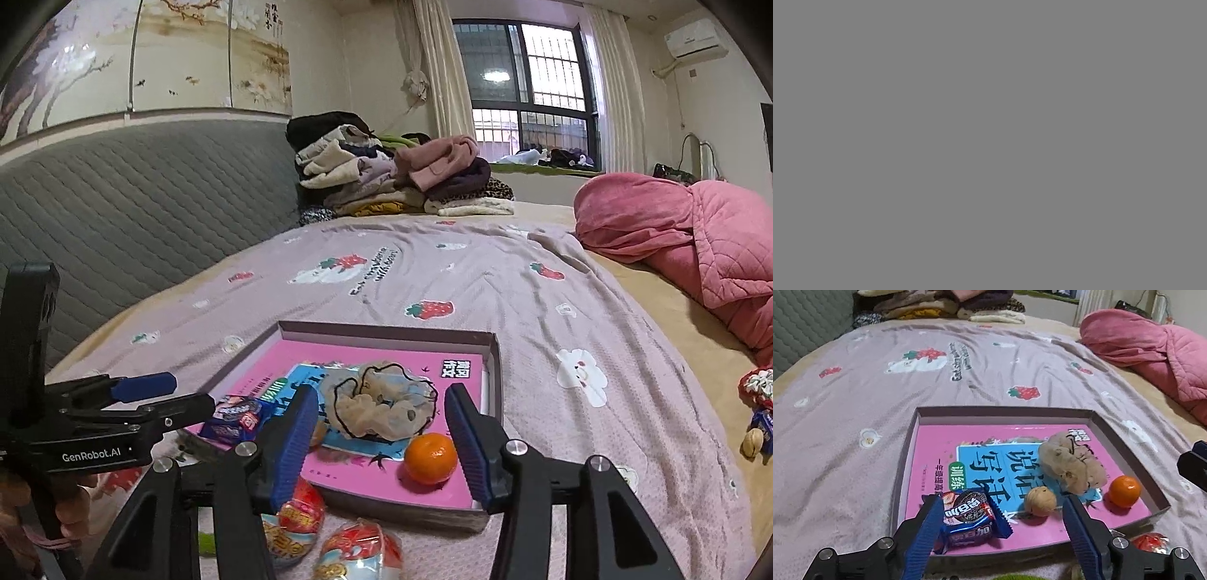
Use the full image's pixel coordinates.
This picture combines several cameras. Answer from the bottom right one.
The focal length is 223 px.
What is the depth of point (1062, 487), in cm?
24.0
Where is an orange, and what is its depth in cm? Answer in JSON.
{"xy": [1125, 490], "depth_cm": 22.5}
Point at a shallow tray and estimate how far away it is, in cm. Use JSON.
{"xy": [1116, 450], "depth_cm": 31.7}
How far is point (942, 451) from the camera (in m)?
0.283
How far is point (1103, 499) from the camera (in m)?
0.248
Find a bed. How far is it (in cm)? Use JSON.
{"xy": [829, 417], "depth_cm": 28.9}
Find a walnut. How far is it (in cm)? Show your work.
Location: (1040, 501)
Edge pixels: (1024, 505), (1056, 499)
Size in the image = √((1056 - 1024)² + (505 - 499)²) = 33 px
True size ≈ 3.2 cm
Distance = focal length × true size / size in the image = 223 × 3.2 / 33 = 21.6 cm
